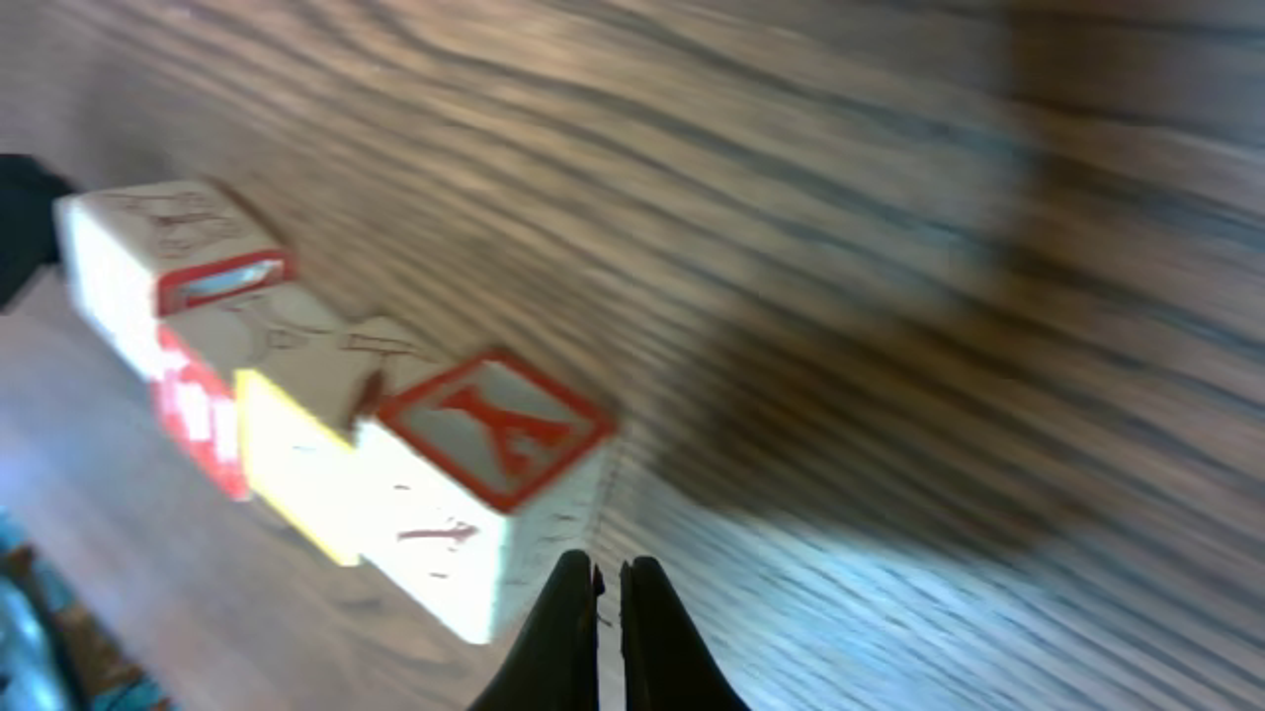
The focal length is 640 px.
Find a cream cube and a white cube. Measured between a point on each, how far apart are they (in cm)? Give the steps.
Cream cube: pixel (165, 249), depth ≈ 12.7 cm
White cube: pixel (222, 336), depth ≈ 12.4 cm
Offset in the image plane ≈ 2.2 cm
Depth offset = 12.7 − 12.4 = 0.3 cm
Total distance = √(offset in the image plane² + depth offset²) = √(2.2² + 0.3²) = 2.2 cm
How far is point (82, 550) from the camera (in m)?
0.374
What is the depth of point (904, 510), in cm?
8.6
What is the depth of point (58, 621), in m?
1.463
